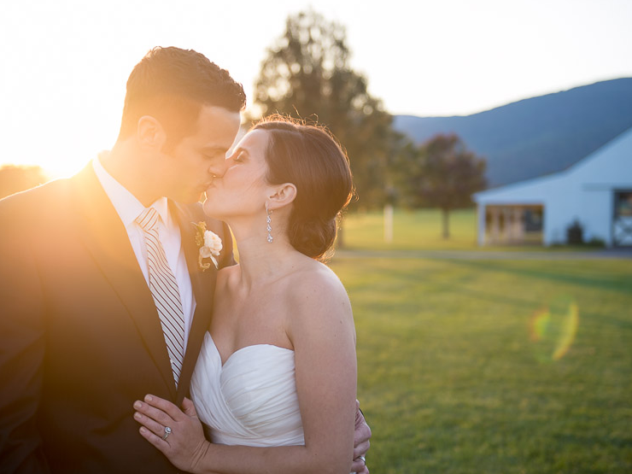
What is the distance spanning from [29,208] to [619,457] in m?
5.92

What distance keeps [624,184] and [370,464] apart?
123 ft

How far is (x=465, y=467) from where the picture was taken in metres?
5.28

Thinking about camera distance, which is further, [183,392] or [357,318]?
[357,318]

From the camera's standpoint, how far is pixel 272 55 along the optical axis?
1377 inches

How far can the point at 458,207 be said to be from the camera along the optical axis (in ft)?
160

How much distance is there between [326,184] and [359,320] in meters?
9.85

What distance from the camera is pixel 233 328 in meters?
2.65

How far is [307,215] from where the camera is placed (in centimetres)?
276

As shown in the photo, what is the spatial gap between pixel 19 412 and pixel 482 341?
31.2 ft

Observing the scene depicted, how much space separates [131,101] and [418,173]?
48.5 metres

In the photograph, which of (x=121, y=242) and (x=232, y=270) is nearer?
(x=121, y=242)

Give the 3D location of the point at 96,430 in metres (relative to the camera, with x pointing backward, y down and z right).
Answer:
(-2.14, 0.78, -0.89)

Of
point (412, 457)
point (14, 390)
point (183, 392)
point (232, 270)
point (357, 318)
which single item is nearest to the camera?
point (14, 390)

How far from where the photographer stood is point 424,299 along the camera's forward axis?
1511 cm

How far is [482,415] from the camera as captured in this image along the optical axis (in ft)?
21.7

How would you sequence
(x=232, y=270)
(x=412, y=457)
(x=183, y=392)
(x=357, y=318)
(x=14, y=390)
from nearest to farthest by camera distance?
(x=14, y=390), (x=183, y=392), (x=232, y=270), (x=412, y=457), (x=357, y=318)

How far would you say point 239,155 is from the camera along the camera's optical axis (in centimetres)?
276

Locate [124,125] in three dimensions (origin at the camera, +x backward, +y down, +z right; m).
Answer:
(-2.72, -0.57, -0.98)

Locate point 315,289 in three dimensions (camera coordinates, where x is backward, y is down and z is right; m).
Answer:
(-2.40, 0.24, 0.00)

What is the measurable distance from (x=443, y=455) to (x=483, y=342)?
5.13 m

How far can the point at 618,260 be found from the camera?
25464 mm
